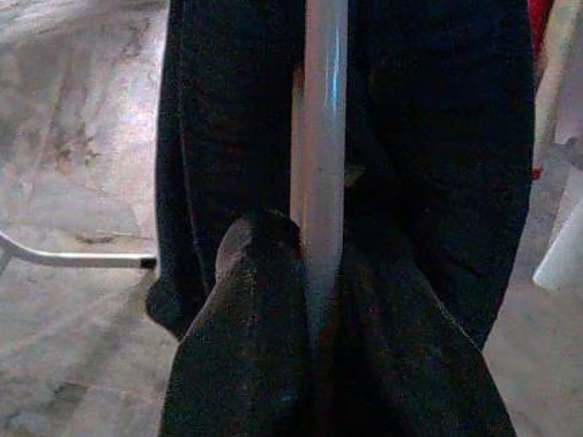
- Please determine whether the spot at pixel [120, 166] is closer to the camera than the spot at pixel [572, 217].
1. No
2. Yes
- 1.
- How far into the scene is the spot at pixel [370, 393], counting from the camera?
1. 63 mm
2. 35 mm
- 1.
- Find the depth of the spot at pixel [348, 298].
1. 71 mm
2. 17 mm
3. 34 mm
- 1.
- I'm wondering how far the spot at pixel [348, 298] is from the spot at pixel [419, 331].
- 10 mm
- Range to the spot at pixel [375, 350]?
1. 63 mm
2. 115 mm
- 1.
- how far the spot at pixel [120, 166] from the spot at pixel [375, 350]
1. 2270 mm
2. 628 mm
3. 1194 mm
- 3.
